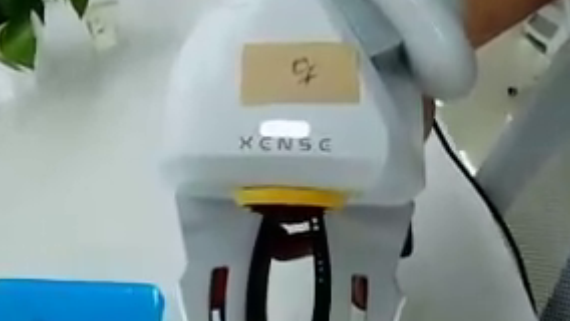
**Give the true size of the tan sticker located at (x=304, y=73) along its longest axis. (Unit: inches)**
1.0 inches.

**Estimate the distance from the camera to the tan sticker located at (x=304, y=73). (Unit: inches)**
Looks like 3.5 inches.

